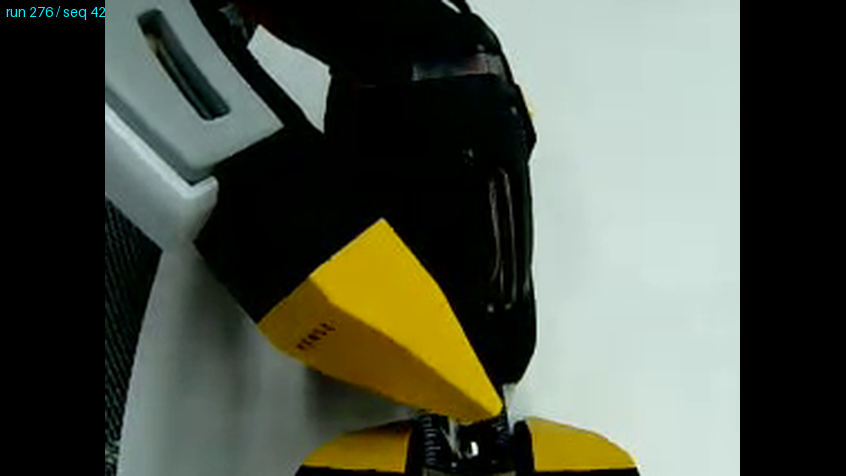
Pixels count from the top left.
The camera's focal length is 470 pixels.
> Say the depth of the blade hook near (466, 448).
12.0 centimeters
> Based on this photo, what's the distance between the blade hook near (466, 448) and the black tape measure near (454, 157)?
7.8 centimeters
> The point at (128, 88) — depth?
6.4 centimeters
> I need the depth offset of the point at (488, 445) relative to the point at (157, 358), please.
-3.7 centimeters
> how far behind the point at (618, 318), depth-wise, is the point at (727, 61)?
7.5 centimeters
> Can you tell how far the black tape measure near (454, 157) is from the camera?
9.5 centimeters
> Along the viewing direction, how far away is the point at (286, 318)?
8.1 centimeters
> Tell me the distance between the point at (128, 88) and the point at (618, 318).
14.8 centimeters
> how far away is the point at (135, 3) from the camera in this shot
6.8 centimeters
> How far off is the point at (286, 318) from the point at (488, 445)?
7.0 centimeters
